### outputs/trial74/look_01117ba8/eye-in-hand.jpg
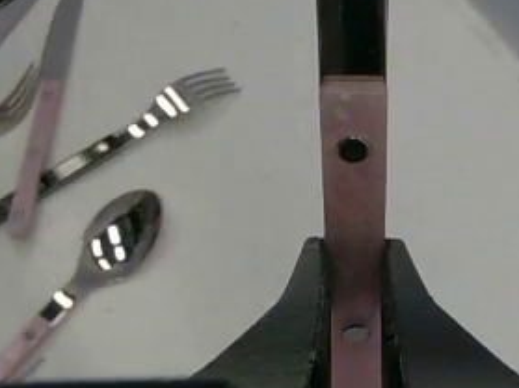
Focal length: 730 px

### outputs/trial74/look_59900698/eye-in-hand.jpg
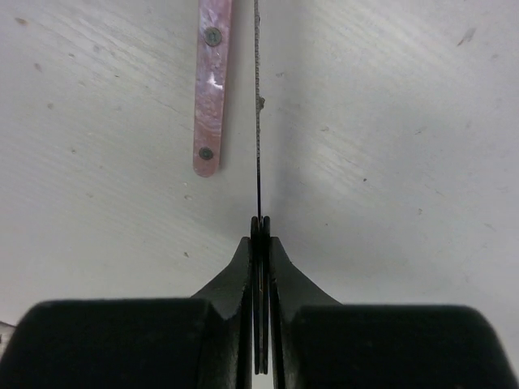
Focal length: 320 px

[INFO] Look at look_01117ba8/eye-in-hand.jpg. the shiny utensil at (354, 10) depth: 11.5 cm
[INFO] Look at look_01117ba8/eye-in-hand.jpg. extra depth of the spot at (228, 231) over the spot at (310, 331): 40.1 cm
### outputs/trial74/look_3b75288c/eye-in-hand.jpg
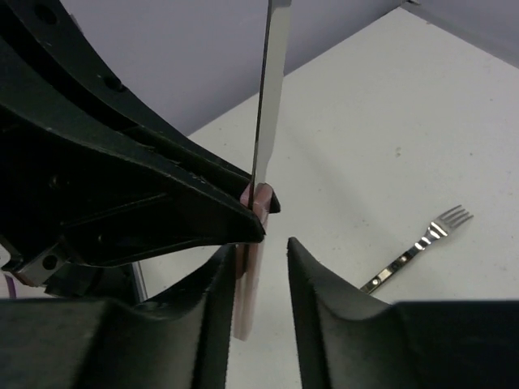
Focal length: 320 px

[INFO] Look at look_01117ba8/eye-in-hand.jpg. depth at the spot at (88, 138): 51.2 cm
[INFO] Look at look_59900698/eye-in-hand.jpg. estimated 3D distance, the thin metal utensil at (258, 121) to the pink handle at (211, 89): 2.3 cm
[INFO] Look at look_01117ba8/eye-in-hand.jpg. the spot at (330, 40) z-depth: 11.8 cm
